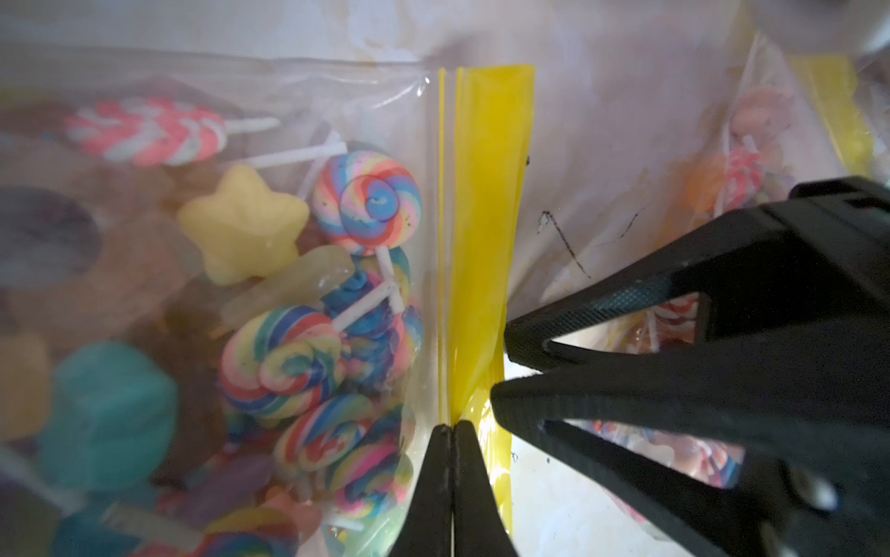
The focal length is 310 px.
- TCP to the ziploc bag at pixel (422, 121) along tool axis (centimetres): 3.5
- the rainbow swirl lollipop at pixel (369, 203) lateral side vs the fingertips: left
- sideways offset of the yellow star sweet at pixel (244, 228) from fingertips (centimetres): left 4.4
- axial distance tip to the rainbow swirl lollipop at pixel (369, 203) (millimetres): 17
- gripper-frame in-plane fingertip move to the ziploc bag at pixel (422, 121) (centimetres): left 0.7, then up 8.3
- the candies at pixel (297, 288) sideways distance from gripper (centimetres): left 3.5
